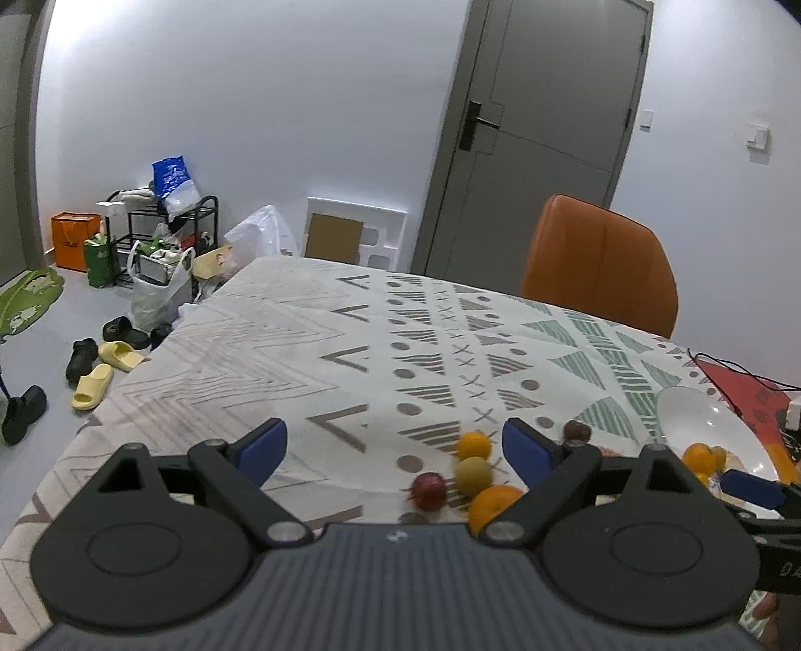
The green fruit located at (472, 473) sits 0.23 meters from the camera.
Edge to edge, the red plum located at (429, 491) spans 0.02 meters.
